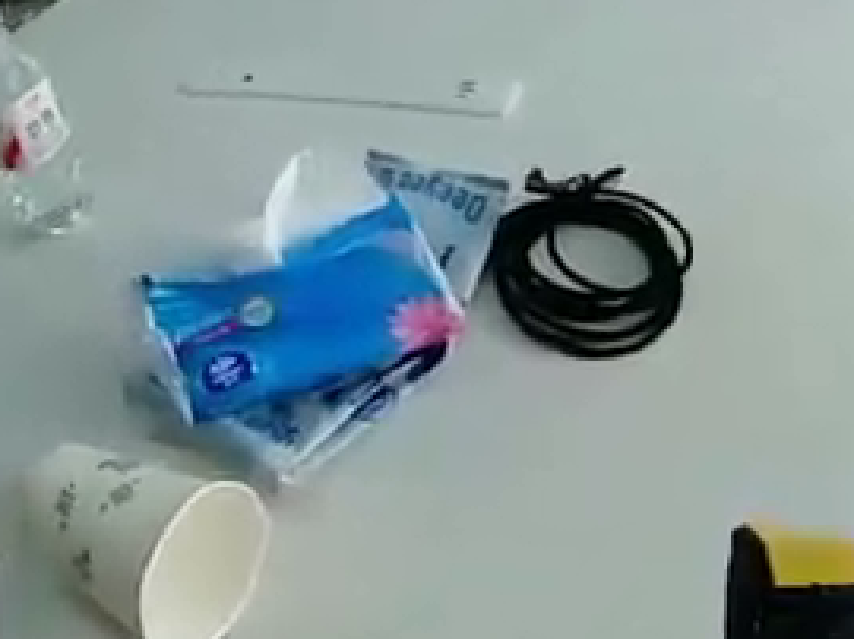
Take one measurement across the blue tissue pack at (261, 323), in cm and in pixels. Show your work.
True size ≈ 13.7 cm
Edge pixels: (161, 356), (438, 266)
Size in pixels = √((438 − 161)² + (356 − 266)²) = 291 px
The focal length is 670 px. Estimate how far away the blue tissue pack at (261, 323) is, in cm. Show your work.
Distance = focal length × true size ÷ size in pixels = 670 × 13.7 ÷ 291 = 31.5 cm
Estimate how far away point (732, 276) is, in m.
0.340
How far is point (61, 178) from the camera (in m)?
0.452
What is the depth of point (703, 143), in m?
0.433
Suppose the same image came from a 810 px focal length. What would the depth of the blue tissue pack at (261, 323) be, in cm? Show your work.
Distance = focal length × true size ÷ size in pixels = 810 × 13.7 ÷ 291 = 38.1 cm
